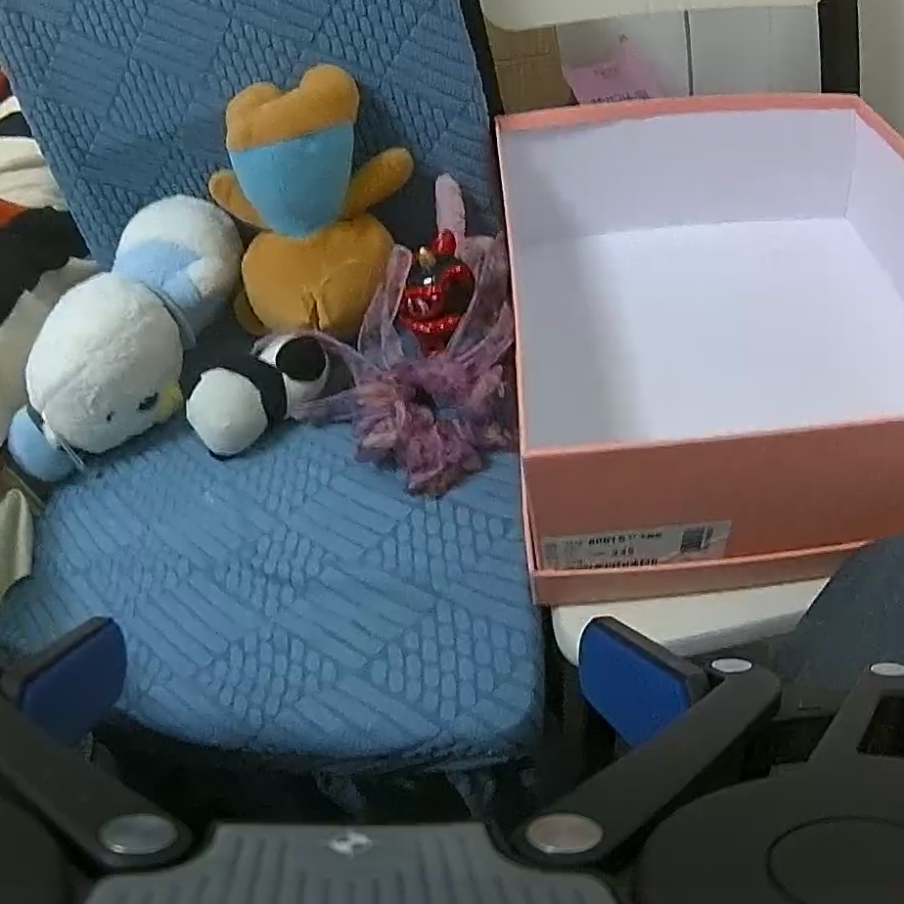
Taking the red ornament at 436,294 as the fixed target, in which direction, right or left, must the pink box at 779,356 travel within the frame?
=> left
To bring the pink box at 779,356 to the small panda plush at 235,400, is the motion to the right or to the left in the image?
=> left
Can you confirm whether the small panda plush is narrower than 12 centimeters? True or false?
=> true
